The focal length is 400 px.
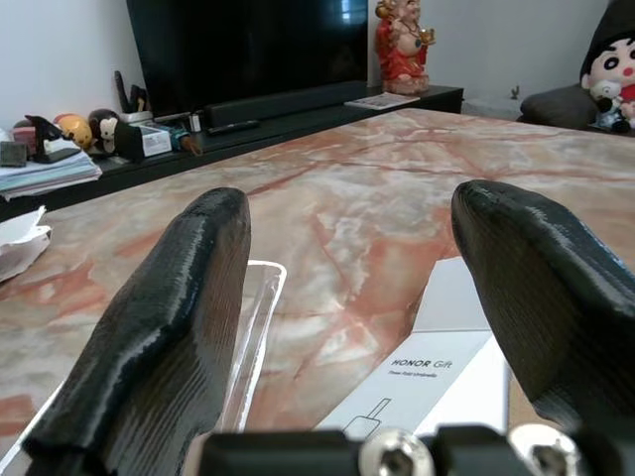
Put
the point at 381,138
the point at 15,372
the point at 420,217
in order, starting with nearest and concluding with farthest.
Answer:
the point at 15,372, the point at 420,217, the point at 381,138

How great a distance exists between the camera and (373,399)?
20.0 cm

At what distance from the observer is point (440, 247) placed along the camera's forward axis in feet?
1.163

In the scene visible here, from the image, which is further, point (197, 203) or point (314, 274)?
point (314, 274)

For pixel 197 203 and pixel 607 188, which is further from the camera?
pixel 607 188

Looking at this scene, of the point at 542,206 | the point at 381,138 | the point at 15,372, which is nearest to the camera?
the point at 542,206

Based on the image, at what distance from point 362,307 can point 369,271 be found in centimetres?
4.8

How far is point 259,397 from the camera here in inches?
8.83

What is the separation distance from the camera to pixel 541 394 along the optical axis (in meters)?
0.070

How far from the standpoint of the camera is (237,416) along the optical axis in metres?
0.211

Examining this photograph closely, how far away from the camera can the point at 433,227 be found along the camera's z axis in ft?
1.276

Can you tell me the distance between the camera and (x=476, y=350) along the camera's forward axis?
0.198 metres

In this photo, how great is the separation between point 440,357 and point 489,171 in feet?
1.238

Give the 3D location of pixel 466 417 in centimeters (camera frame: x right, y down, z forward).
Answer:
(6.3, 7.5, 16.5)

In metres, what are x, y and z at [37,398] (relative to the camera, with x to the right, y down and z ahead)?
(-0.158, 0.094, 0.234)

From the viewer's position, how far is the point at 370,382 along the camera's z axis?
217mm

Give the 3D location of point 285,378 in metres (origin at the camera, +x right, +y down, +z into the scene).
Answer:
(-0.016, 0.084, 0.235)

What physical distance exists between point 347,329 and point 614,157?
19.80 inches

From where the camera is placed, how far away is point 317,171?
1.810 feet

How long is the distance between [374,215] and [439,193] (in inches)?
3.69

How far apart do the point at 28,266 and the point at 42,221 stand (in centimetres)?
11.0

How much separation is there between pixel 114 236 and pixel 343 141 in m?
0.402

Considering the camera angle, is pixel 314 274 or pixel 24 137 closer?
pixel 314 274
